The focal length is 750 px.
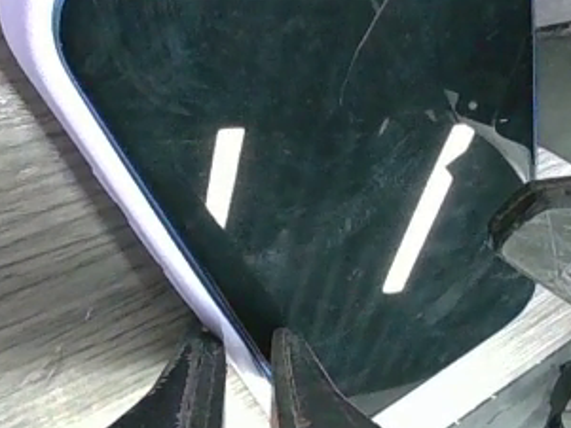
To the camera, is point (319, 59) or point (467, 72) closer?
point (319, 59)

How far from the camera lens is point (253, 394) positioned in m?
0.162

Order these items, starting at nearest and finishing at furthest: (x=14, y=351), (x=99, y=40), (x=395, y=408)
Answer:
1. (x=99, y=40)
2. (x=14, y=351)
3. (x=395, y=408)

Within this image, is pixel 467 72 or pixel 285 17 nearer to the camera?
pixel 285 17

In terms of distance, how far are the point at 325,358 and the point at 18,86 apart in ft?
0.304

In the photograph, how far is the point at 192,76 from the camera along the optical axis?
10.7 cm

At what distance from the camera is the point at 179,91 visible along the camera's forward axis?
107 millimetres

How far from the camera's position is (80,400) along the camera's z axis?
0.136m

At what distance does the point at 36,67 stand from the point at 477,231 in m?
0.119

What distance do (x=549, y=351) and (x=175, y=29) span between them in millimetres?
260

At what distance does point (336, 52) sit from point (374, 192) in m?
0.034

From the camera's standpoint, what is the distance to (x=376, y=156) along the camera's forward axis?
0.144 meters

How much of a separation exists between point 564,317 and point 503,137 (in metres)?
0.163

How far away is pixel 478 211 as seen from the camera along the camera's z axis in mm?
175

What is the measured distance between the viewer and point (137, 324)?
0.136m

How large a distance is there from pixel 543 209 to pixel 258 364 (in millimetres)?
65

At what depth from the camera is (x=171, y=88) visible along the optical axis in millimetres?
106

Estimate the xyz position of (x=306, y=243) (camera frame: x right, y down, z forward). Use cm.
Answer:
(0.4, 0.6, 14.2)

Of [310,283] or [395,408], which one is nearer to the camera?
[310,283]

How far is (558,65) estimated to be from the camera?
15.9cm

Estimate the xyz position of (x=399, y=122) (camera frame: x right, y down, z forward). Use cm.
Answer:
(2.1, -1.7, 14.3)

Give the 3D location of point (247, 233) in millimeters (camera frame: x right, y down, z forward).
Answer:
(-7, 4, 130)

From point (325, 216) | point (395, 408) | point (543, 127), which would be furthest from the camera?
point (395, 408)
